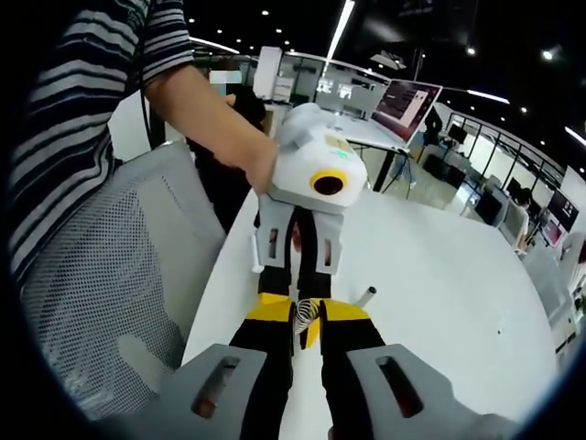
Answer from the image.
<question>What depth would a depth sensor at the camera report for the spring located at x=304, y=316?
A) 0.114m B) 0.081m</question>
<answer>A</answer>
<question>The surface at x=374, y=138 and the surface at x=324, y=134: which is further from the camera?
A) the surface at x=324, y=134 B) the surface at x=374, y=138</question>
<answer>B</answer>
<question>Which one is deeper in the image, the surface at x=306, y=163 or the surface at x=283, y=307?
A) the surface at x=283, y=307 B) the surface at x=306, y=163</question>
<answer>B</answer>
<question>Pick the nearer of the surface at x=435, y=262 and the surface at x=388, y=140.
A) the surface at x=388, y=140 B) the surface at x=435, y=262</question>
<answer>B</answer>
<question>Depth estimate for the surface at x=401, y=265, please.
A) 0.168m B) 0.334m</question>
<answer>B</answer>
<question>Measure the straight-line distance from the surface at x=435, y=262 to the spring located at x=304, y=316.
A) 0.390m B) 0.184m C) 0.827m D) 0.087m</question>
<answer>A</answer>
